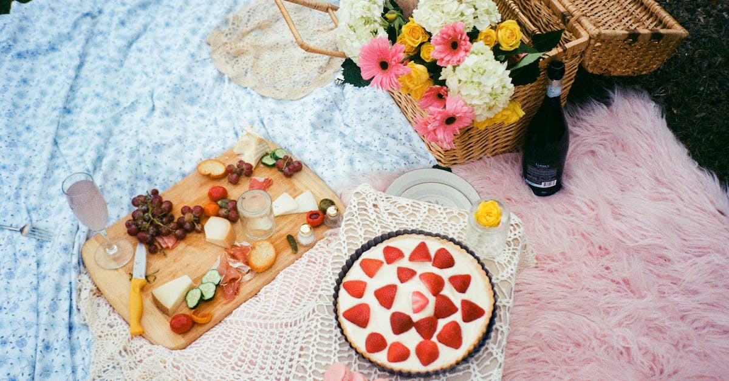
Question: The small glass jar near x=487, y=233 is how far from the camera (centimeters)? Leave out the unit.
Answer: 91.6

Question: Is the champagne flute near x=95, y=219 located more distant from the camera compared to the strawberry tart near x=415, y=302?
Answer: yes

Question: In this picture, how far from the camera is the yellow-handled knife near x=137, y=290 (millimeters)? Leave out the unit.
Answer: 1090

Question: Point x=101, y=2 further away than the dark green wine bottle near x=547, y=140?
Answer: yes

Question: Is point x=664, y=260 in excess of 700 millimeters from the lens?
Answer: yes

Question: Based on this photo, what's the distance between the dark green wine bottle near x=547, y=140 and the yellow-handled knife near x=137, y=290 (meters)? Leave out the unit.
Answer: 0.843

